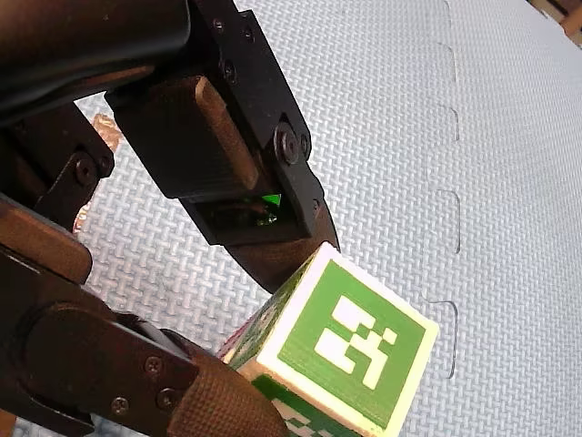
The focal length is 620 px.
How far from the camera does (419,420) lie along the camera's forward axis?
23.8cm

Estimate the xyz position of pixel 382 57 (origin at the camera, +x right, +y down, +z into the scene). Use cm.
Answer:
(8.0, -11.3, 34.0)

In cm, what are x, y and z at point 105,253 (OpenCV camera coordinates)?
(-5.3, 0.1, 22.8)

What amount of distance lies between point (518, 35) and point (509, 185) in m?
0.215

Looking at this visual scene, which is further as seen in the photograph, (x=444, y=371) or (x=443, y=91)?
(x=443, y=91)

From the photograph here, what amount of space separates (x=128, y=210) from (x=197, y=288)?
0.041 metres

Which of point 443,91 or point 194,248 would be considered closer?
point 194,248

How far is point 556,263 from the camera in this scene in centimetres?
32.8

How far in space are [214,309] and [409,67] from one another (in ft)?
0.683

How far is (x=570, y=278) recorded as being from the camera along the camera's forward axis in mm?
329

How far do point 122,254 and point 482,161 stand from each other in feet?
0.725

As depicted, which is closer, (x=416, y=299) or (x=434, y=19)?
(x=416, y=299)

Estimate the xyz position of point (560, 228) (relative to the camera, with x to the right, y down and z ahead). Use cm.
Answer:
(20.2, -1.3, 34.6)

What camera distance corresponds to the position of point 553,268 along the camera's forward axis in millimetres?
325

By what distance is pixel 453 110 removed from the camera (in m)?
0.347

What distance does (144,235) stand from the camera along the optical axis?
0.773ft

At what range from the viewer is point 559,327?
0.304 m

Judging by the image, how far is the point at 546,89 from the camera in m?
0.436

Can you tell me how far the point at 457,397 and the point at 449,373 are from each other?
12 mm

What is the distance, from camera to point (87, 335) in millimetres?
86
